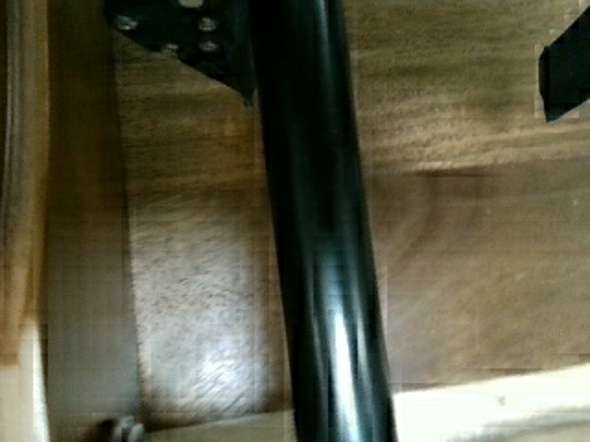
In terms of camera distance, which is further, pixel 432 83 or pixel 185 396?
pixel 432 83

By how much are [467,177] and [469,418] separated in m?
0.082

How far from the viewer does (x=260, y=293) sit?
0.610 ft

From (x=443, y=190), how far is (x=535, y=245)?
3.8cm

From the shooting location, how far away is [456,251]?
0.645 ft

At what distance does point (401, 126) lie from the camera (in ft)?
0.652

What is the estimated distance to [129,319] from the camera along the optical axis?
173 mm

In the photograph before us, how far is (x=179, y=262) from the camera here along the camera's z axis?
7.22 inches

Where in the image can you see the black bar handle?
(319, 231)

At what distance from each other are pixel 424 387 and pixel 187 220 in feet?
0.316

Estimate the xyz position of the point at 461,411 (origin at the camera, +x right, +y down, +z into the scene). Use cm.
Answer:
(5.5, 6.3, 19.2)

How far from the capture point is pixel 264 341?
0.184m

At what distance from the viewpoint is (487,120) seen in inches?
8.00

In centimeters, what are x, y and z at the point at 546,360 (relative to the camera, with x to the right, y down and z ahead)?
(8.6, 4.8, 19.7)

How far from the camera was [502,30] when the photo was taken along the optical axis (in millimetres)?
207
